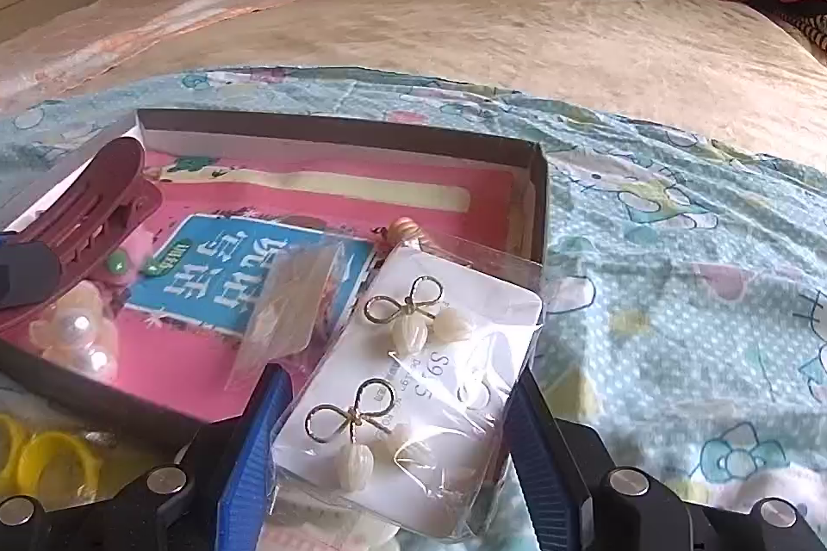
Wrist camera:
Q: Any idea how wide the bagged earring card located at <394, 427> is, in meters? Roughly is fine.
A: 0.04m or so.
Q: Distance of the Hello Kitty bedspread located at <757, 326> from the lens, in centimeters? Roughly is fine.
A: Around 22cm.
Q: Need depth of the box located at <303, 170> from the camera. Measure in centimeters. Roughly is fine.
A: Maybe 35cm.
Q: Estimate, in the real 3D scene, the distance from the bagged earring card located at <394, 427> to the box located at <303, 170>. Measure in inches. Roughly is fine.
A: It comes to 11in.
